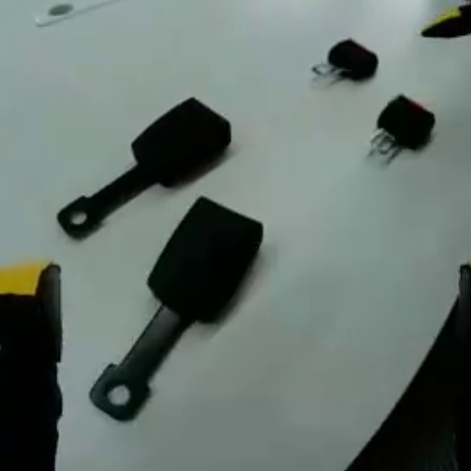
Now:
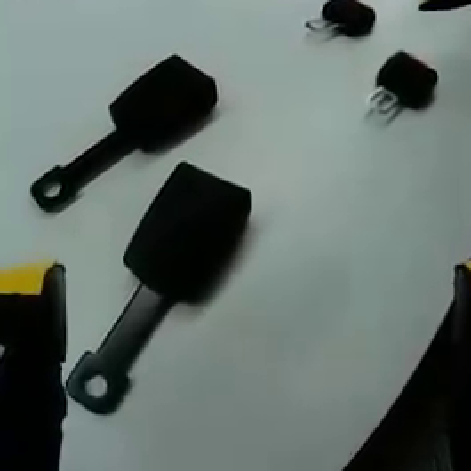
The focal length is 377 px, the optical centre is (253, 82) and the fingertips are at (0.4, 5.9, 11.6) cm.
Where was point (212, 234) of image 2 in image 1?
[227, 262]
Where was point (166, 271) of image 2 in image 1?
[184, 293]
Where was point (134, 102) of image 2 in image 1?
[154, 140]
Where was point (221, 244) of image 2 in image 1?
[235, 271]
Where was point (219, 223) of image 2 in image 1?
[233, 252]
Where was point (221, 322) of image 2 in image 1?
[234, 340]
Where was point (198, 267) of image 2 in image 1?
[214, 291]
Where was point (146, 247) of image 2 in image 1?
[167, 272]
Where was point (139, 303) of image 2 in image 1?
[160, 321]
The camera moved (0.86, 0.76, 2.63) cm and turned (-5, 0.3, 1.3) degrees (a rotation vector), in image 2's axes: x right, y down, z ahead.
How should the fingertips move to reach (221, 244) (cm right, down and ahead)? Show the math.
Same point in image 1: (235, 271)
Lens distortion: too large to triangulate
Estimated depth ≈ 19.5 cm
Right of the camera ≈ -1.8 cm
Down from the camera ≈ 9.0 cm
From the fingertips = (right, down, depth) − fingertips = (-1.8, 9.0, 19.5) − (0.4, 5.9, 11.6) = (-2.2, 3.1, 7.9) cm
Between the fingers? no
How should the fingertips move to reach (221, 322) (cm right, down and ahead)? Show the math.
Same point in image 1: (234, 340)
Lens distortion: too large to triangulate
Estimated depth ≈ 17.5 cm
Right of the camera ≈ -1.7 cm
Down from the camera ≈ 13.1 cm
From the fingertips = (right, down, depth) − fingertips = (-1.7, 13.1, 17.5) − (0.4, 5.9, 11.6) = (-2.1, 7.2, 5.9) cm
Between the fingers? no
